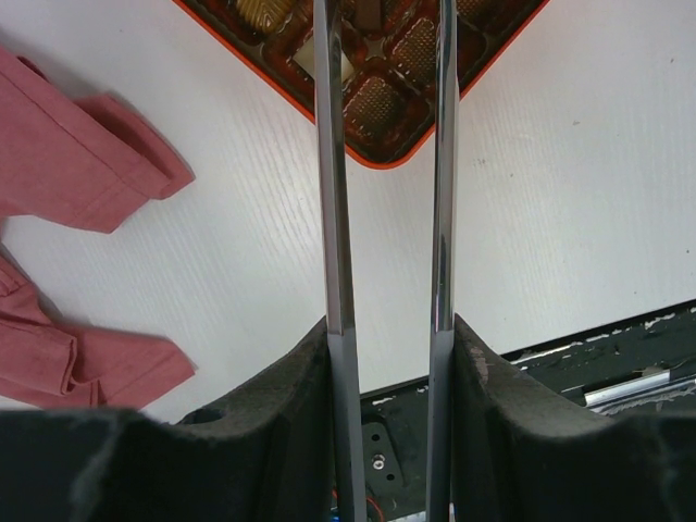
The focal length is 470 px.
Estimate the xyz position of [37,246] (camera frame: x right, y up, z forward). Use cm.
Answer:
(-20.1, 1.0, 32.7)

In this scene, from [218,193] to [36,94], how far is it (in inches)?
4.10

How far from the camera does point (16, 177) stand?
279 millimetres

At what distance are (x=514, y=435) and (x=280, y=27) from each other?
0.249 metres

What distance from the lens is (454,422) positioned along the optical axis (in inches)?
4.57

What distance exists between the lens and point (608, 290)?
0.325 meters

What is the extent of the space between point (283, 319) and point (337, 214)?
236mm

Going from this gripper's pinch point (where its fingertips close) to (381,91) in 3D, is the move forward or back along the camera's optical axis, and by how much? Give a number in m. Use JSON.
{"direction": "forward", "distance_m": 0.123}

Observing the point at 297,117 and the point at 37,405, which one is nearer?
the point at 297,117

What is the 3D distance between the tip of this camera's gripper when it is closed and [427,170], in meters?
0.178

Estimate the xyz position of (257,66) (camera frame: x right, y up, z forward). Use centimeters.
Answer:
(-4.4, 9.5, 23.5)

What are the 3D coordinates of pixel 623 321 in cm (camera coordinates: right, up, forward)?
(20.7, -4.5, 33.3)

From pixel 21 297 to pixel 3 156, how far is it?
0.103m

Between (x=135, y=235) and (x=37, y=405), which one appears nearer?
(x=135, y=235)

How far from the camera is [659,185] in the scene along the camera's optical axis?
0.984 ft

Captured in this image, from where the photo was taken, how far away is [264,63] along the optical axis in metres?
0.241

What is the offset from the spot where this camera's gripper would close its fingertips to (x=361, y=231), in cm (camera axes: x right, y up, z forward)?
(-0.4, 3.9, 16.9)

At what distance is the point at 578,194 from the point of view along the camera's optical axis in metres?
0.304

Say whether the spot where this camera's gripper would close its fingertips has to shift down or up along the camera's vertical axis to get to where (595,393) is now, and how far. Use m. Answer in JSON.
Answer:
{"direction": "down", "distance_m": 0.085}

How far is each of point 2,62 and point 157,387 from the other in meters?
0.219

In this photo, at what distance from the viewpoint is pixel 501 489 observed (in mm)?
64

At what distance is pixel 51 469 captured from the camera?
0.114 feet

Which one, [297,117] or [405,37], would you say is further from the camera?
[297,117]

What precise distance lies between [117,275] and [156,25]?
0.160 meters

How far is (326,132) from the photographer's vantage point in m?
0.113

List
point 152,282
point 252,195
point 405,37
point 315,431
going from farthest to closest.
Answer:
point 152,282 → point 252,195 → point 405,37 → point 315,431

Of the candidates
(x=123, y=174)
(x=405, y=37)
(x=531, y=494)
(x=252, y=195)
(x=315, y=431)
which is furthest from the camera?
(x=252, y=195)
